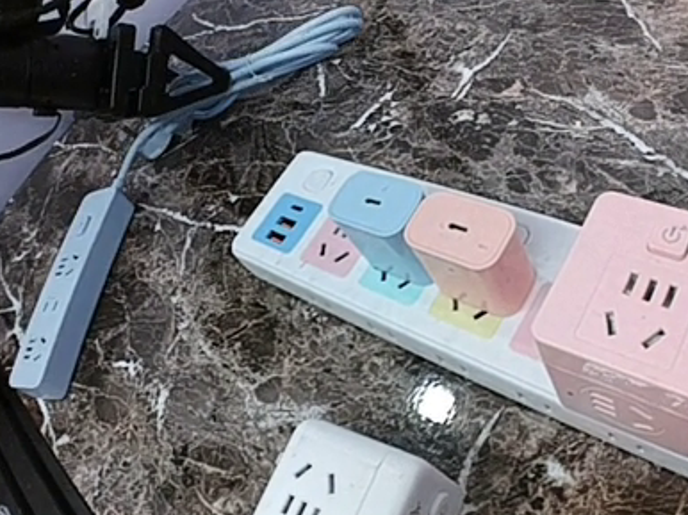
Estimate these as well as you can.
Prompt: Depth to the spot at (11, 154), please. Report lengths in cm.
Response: Around 65.6 cm

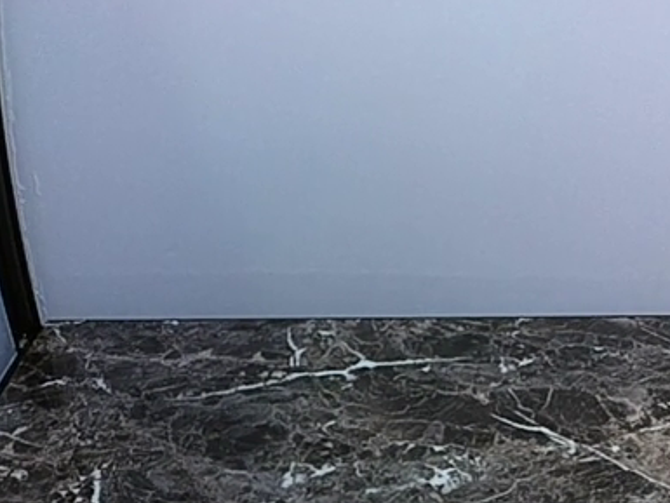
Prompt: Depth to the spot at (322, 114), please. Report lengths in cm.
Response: Around 58.6 cm

